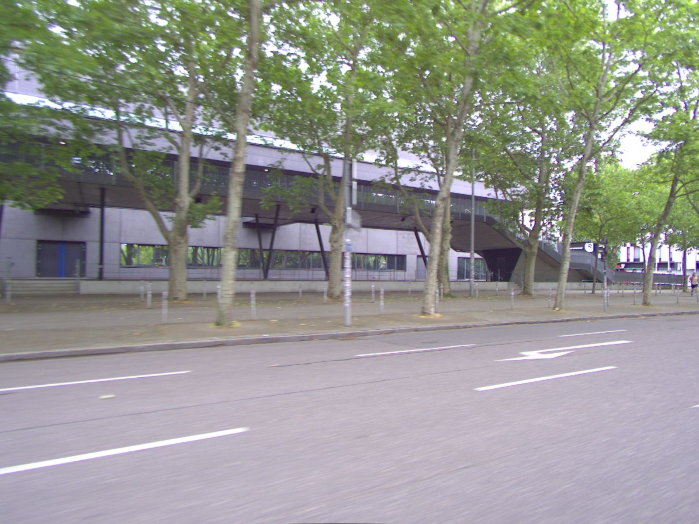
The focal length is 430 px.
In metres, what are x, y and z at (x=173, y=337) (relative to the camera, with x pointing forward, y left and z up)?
(9.56, 3.94, -1.62)

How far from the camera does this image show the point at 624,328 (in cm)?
1197

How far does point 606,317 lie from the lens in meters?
15.9

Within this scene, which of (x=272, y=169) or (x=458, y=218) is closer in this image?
(x=272, y=169)

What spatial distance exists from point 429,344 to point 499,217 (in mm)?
24305

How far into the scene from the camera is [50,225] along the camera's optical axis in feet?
99.9

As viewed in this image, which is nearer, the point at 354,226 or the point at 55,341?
the point at 55,341

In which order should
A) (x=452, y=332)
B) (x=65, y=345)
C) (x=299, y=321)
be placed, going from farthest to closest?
(x=299, y=321), (x=452, y=332), (x=65, y=345)

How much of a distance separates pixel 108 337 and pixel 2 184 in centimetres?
896

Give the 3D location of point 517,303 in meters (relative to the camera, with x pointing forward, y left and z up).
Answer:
(19.95, -7.71, -1.86)

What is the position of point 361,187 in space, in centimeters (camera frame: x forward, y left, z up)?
(2957, -82, 490)

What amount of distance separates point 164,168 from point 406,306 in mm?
12490

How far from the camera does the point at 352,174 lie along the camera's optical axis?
1216 cm

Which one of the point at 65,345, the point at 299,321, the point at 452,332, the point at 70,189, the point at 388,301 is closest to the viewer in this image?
the point at 65,345

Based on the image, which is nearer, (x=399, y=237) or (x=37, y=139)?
(x=37, y=139)

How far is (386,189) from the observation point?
30.4m

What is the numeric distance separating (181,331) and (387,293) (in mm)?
15803

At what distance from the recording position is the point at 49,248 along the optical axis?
30.5 metres

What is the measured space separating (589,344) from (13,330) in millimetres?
12844

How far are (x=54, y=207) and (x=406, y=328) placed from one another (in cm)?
2978

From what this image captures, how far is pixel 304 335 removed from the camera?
1087cm

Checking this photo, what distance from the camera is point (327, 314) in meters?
14.4

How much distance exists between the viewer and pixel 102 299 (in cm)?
1727
